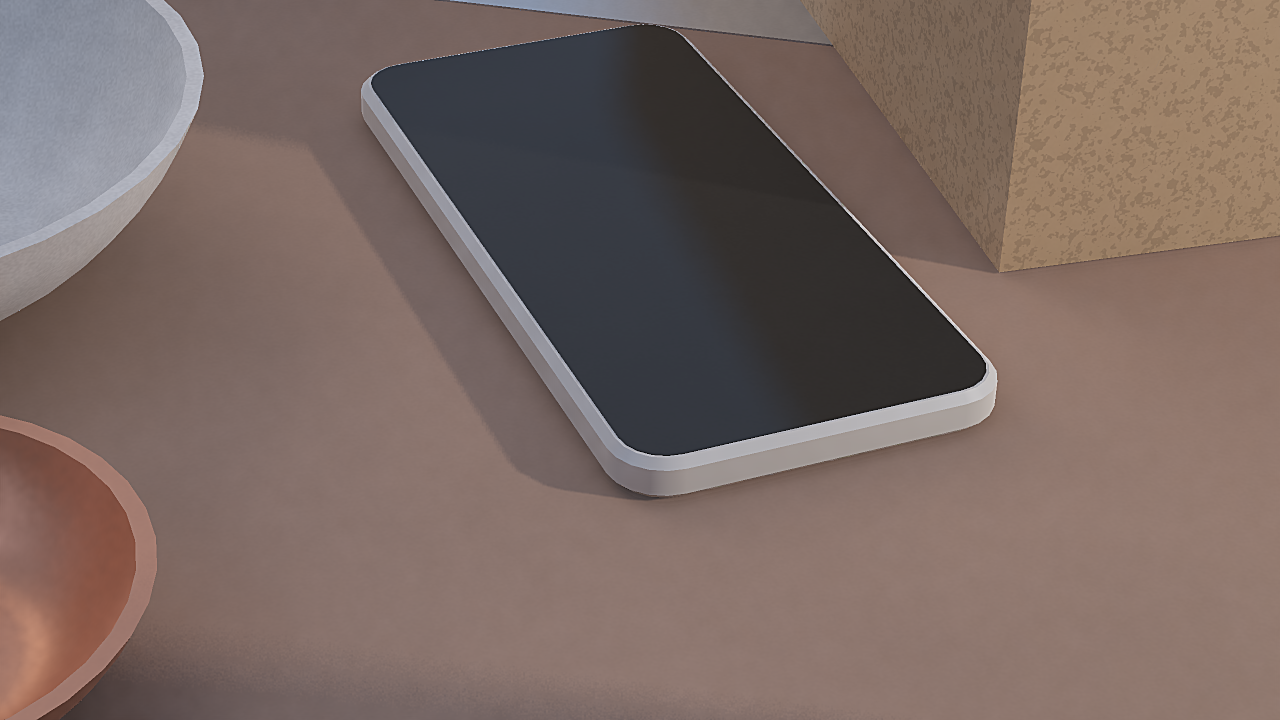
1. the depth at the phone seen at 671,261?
47.8 centimeters.
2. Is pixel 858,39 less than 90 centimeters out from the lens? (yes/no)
Yes.
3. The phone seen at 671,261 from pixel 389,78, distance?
8.8 centimeters.
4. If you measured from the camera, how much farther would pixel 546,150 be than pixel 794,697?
11.8 centimeters.
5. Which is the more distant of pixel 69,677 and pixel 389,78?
Pixel 389,78.
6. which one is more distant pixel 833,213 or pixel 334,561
Pixel 833,213.
